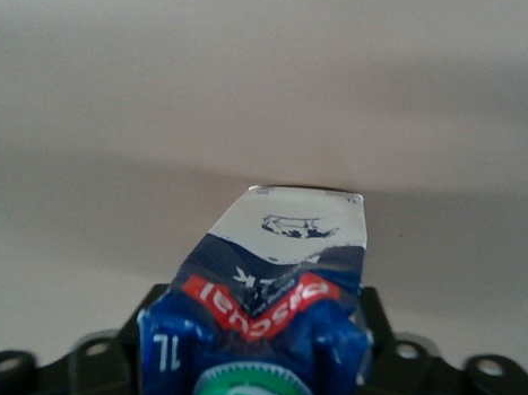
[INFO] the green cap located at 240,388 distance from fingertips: 42 mm
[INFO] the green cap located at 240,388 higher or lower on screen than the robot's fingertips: lower
